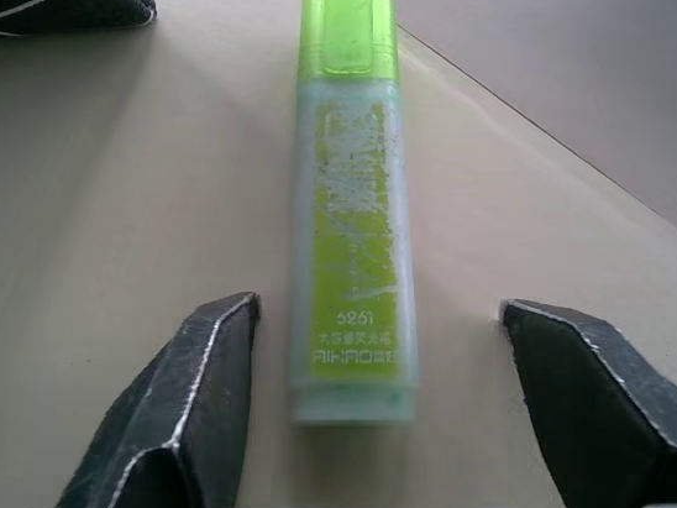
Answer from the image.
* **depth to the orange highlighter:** orange highlighter not visible
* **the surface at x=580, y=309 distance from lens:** 106 mm
